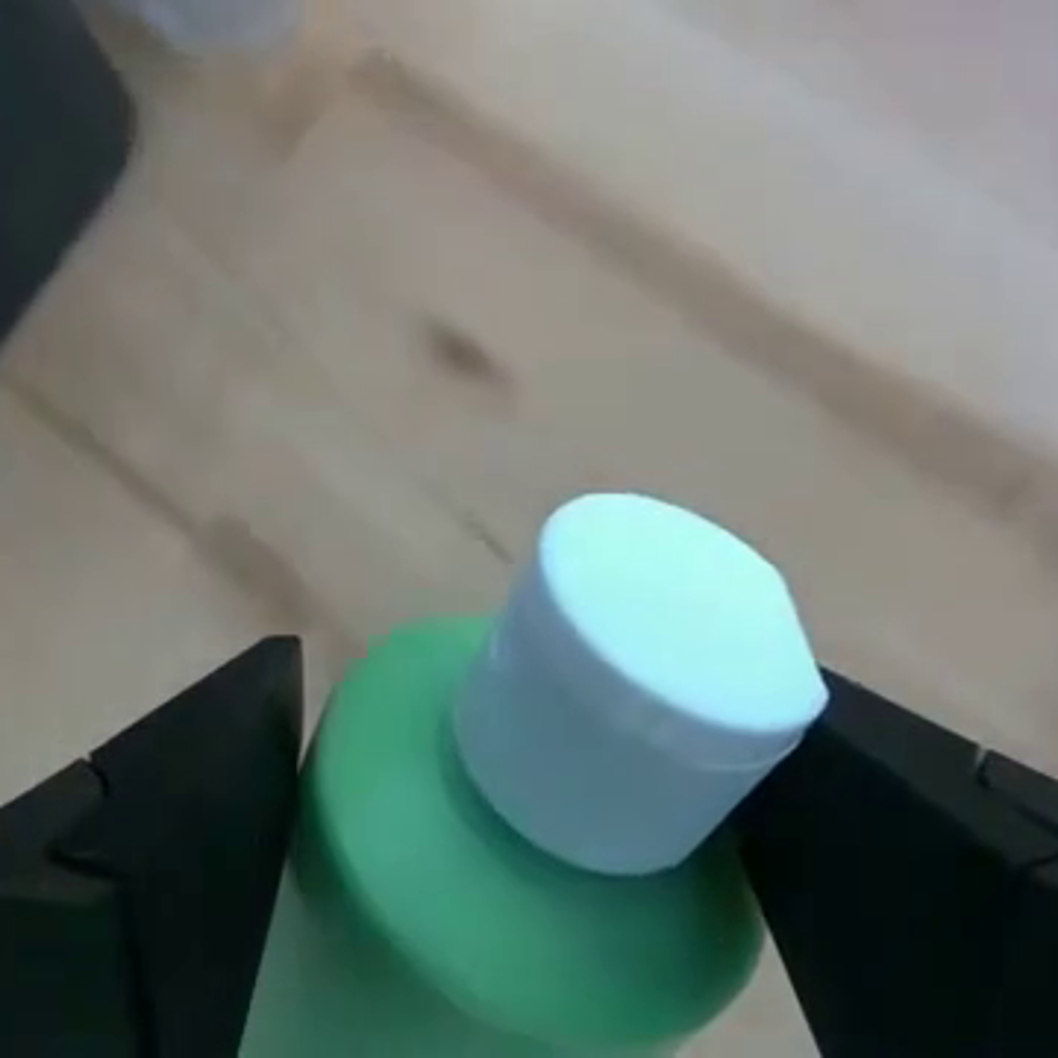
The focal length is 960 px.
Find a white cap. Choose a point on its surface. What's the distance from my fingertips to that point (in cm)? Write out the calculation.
Where the fingertips would meet: pixel (525, 681), depth ≈ 10.9 cm
White cap: pixel (645, 695), depth ≈ 7.1 cm
Ahead = object depth − fingertip depth = 7.1 − 10.9 = -3.8 cm
Right of the fingertips ≈ 0.5 cm
Down from the fingertips ≈ -0.5 cm
Distance = √(ahead² + right² + down²) = √((-3.8)² + 0.5² + (-0.5)²) = 3.9 cm
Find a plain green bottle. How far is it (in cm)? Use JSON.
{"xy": [518, 915], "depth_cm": 8.0}
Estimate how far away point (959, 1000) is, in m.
0.066
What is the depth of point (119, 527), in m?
0.227
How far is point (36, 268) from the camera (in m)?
0.234
